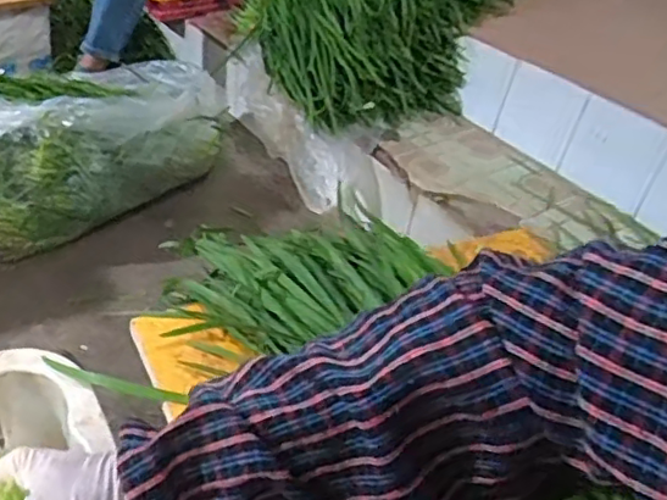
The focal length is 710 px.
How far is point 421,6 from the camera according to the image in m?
1.495

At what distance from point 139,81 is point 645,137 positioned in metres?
1.056

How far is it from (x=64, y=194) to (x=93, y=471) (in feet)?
2.974

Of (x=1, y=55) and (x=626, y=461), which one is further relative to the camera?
(x=1, y=55)

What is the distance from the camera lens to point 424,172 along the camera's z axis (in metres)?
1.332

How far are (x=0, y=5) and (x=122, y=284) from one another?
30.18 inches

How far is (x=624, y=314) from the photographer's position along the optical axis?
0.292 meters

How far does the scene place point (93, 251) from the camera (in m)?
1.269

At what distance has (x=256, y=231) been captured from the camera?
1.424 m

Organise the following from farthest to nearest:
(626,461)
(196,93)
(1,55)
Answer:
(1,55)
(196,93)
(626,461)

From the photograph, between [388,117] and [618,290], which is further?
[388,117]

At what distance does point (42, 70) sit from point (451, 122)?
3.256 ft

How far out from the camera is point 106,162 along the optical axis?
1183 millimetres

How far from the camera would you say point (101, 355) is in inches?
42.39

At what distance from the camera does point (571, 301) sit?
0.317m

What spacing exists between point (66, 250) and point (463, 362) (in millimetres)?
1080

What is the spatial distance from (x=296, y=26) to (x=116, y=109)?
1.671 feet

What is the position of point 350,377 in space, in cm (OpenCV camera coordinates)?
(0.7, 5.9, 33.5)

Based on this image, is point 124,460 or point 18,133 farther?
point 18,133

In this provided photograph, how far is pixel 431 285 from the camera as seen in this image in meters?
0.353

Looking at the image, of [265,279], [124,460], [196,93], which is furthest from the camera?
[196,93]

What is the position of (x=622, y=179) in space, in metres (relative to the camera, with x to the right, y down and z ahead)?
(0.498, -0.124, 1.307)

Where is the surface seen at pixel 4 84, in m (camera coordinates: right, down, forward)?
(-0.616, -0.310, 1.249)
